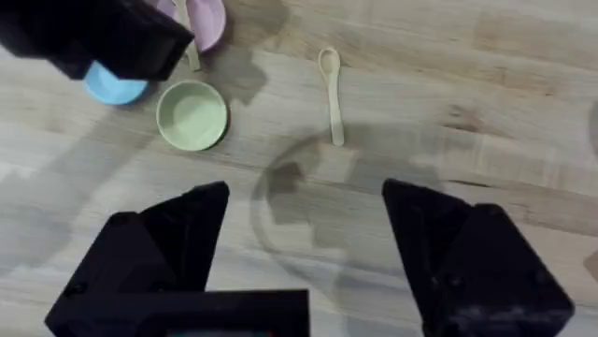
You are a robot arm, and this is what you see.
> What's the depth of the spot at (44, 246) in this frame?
40.6 centimeters
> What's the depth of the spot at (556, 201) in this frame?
38.7 centimeters
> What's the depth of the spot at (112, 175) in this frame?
39.9 centimeters
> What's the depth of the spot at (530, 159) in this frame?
38.6 centimeters
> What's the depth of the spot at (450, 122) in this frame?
38.6 centimeters
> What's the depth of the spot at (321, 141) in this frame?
39.1 centimeters
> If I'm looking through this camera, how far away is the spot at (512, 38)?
38.0 centimeters
